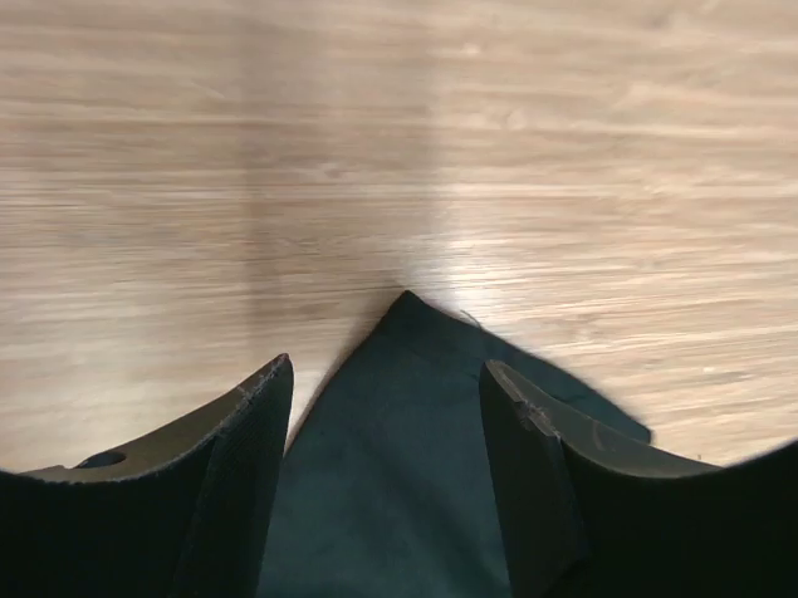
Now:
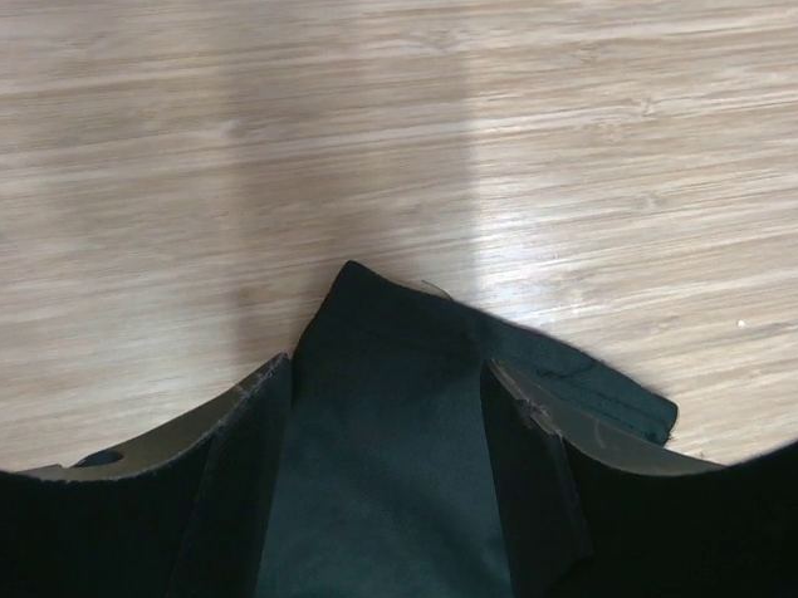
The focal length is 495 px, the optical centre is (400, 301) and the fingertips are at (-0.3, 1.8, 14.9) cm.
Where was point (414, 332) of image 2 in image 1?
[450, 355]
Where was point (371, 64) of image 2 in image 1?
[448, 131]
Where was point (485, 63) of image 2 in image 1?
[536, 140]
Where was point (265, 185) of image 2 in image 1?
[350, 219]
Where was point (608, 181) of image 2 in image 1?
[618, 243]
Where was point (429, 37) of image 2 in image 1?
[496, 114]
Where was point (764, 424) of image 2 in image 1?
[719, 457]
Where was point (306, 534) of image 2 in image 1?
[334, 532]
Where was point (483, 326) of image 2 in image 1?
[505, 353]
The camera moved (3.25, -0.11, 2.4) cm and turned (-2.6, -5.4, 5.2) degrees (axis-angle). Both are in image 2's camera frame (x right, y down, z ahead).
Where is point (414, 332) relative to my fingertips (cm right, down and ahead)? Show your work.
Same point in image 1: (450, 355)
Lens distortion: small
Without the rotation = (450, 355) rotated by (2.6, 5.4, -5.2) degrees = (501, 326)
Parallax in x = 501 - 414 = 87 px
Pixels from centre = 501 - 400 = 101 px
Depth = (focal length * move right - pixels from centre * move ahead) / parallax = (495 * 3.25 - 101 * 2.4) / 87 = (1608.75 - 242.4) / 87 = 1366.35 / 87 = 15.7 cm
Right of the camera = (x - centre x) * depth / focal length = (414 - 400) * 15.7 / 495 = 0.4 cm
Down from the camera = (y - centre y) * depth / focal length = (332 - 301) * 15.7 / 495 = 1.0 cm
From the fingertips = (right, down, depth) - fingertips = (0.4, 1.0, 15.7) - (-0.3, 1.8, 14.9) = (0.7, -0.8, 0.8) cm
Between the fingers? maybe
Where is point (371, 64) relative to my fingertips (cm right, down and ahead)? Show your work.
Same point in image 1: (448, 131)
Lens distortion: small
Without the rotation = (448, 131) rotated by (2.6, 5.4, -5.2) degrees = (480, 97)
Parallax in x = 480 - 371 = 109 px
Pixels from centre = 480 - 400 = 80 px
Depth = (focal length * move right - pixels from centre * move ahead) / parallax = (495 * 3.25 - 80 * 2.4) / 109 = (1608.75 - 192) / 109 = 1416.75 / 109 = 13.0 cm
Right of the camera = (x - centre x) * depth / focal length = (371 - 400) * 13.0 / 495 = -0.8 cm
Down from the camera = (y - centre y) * depth / focal length = (64 - 301) * 13.0 / 495 = -6.2 cm
From the fingertips = (right, down, depth) - fingertips = (-0.8, -6.2, 13.0) - (-0.3, 1.8, 14.9) = (-0.5, -8.0, -1.9) cm
Between the fingers? no
